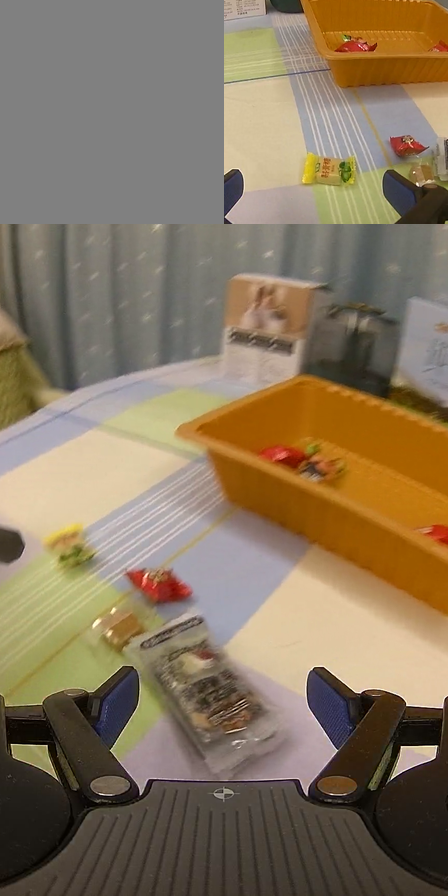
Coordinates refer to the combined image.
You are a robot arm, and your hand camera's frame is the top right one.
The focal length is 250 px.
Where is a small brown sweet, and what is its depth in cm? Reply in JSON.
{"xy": [421, 175], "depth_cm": 20.5}
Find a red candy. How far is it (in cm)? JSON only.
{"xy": [406, 145], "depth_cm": 22.2}
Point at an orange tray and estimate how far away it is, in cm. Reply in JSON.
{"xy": [403, 73], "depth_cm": 30.4}
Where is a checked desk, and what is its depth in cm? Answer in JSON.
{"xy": [239, 114], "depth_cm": 28.1}
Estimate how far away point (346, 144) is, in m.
0.25
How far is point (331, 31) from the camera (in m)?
0.43
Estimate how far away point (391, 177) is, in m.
0.12
